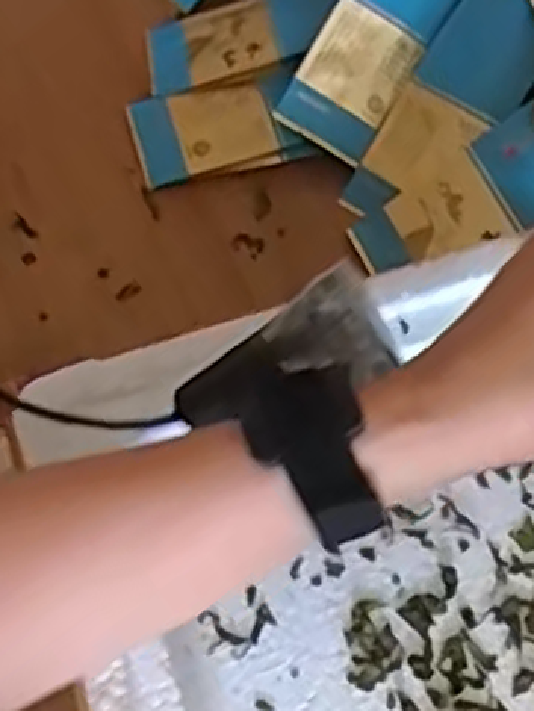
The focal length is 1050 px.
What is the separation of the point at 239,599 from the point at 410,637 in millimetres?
64

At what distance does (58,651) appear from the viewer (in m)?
0.32

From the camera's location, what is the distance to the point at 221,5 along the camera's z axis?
0.56 m

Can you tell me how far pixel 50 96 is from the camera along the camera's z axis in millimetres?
537

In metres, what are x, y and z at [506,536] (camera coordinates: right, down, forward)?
(0.093, 0.070, 0.408)

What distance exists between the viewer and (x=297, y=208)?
509 millimetres

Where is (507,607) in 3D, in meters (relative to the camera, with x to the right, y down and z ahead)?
(0.090, 0.094, 0.395)

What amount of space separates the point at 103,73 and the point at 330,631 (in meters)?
0.31

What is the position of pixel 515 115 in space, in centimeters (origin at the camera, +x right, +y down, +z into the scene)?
(11.2, -10.8, 46.2)

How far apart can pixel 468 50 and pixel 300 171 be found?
0.10m

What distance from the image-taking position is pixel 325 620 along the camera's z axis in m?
0.39

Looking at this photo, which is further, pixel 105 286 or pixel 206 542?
pixel 105 286

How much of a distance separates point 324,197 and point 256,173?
3.6cm

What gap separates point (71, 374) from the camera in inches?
15.91

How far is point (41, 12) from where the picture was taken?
570 mm

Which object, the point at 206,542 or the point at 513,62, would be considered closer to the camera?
the point at 206,542

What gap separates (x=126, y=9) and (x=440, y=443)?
1.196 ft

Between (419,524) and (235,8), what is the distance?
303 millimetres

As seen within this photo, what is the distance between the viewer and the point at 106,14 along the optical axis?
1.864 ft

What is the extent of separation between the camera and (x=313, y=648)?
1.273 ft
